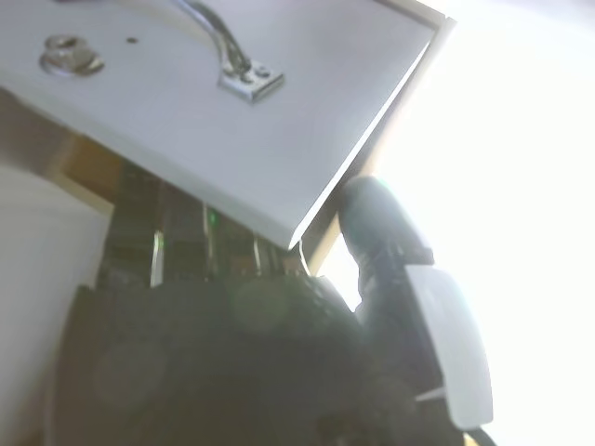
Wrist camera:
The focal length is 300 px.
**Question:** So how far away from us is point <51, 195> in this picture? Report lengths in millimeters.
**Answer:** 302 mm

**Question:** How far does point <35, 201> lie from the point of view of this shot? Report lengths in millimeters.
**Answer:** 289 mm

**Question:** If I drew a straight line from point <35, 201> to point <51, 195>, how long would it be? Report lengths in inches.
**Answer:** 0.6 in

